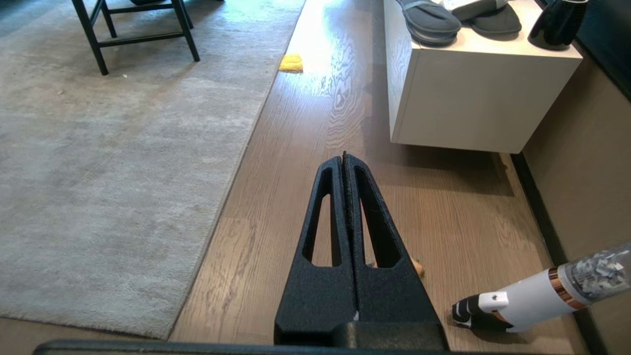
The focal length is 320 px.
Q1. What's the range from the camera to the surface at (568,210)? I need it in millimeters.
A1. 799

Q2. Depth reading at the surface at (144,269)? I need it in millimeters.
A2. 794

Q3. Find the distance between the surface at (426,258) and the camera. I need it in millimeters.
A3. 822

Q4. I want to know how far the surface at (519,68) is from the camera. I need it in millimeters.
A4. 754

